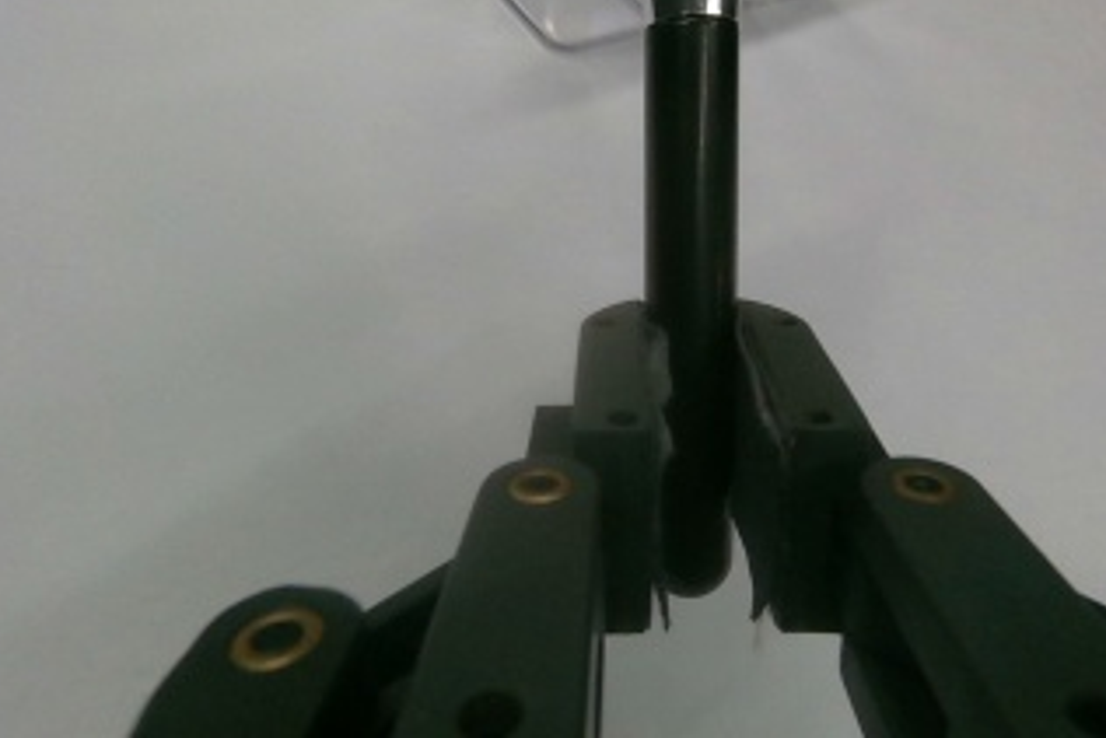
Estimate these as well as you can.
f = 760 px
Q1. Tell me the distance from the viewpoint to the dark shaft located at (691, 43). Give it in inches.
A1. 3.1 in

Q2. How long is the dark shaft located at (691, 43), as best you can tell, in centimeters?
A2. 6.4 cm

